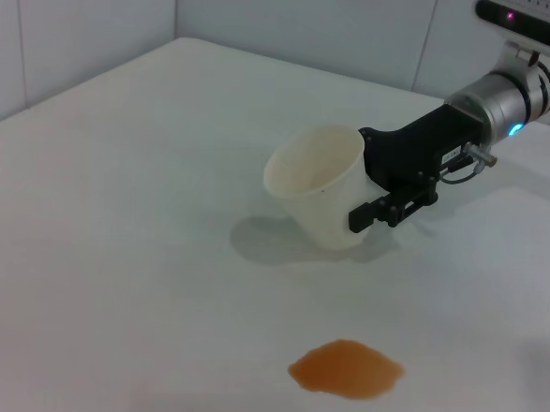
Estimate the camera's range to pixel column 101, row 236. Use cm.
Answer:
about 43 cm
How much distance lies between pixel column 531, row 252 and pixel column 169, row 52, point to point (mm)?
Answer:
about 555 mm
